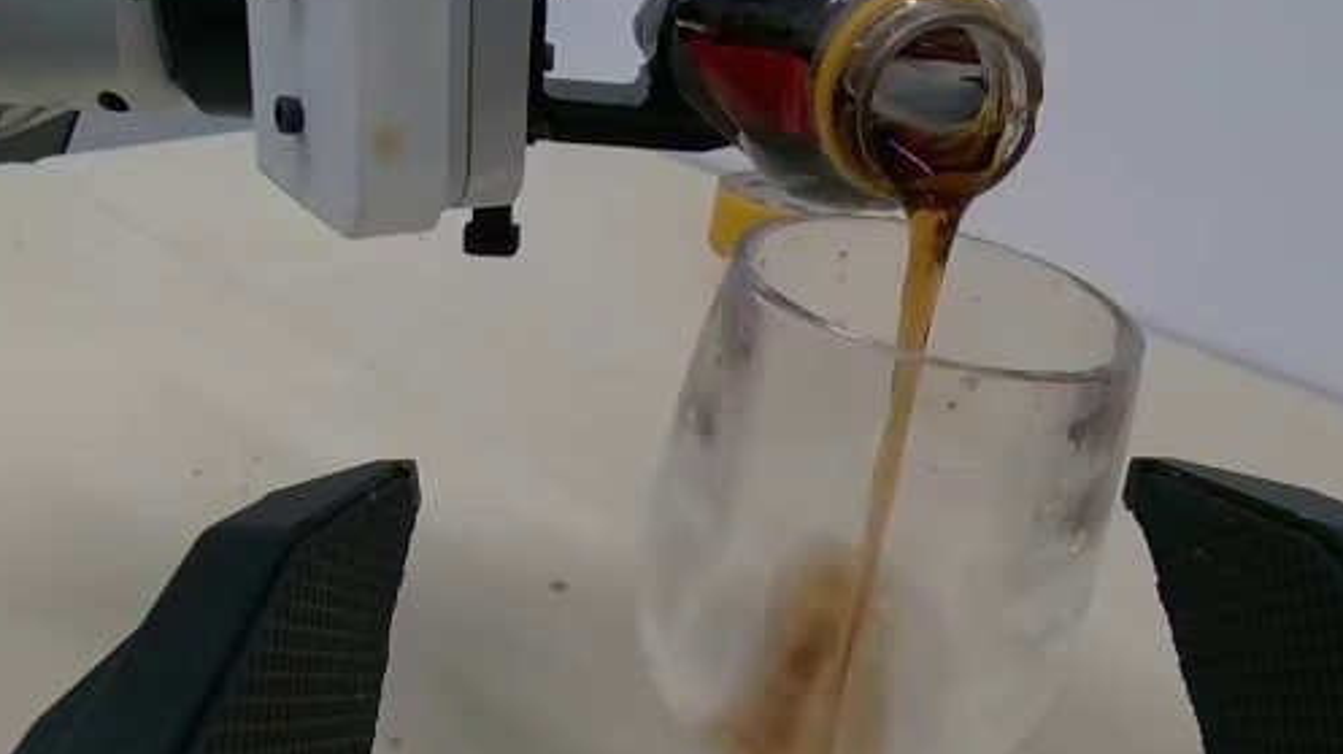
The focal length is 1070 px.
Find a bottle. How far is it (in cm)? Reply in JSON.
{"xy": [855, 41], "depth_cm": 14.1}
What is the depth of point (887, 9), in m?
0.14
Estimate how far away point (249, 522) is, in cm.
7.7
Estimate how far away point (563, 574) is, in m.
0.35
